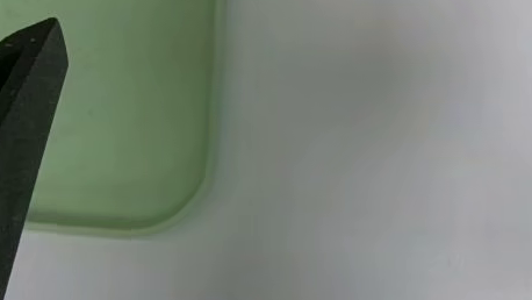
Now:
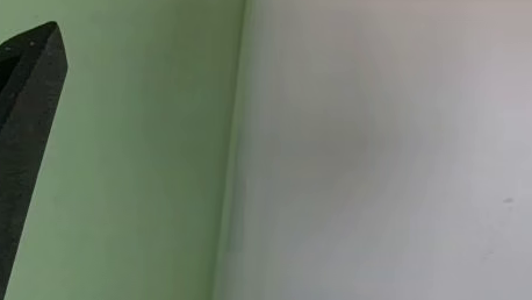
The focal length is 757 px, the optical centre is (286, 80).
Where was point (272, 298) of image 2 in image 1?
[274, 8]
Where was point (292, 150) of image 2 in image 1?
out of view
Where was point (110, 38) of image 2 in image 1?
out of view
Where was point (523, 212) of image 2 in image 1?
out of view
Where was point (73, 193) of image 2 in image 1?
out of view
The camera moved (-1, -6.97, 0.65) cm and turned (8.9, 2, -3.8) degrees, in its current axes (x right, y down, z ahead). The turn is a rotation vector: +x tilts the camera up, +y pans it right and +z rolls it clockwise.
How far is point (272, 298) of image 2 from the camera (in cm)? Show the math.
In image 1: (274, 8)
Lens distortion: small
Corrected for the turn = (274, 8) rotated by (-8.9, -2, 3.8) degrees = (248, 124)
Shift in y = 124 − 298 = -174 px
Pixels from centre = 124 − 80 = 44 px
Depth = (focal length × move down − pixels from centre × move ahead) / shift = (757 × (-6.97) − 44 × 0.65) / (-174) = (-5276.29 − 28.6) / (-174) = -5304.89 / (-174) = 30.5 cm
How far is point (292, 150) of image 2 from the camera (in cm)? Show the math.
In image 1: out of view, so can't triangulate
Depth by eye ≈ 32.1 cm
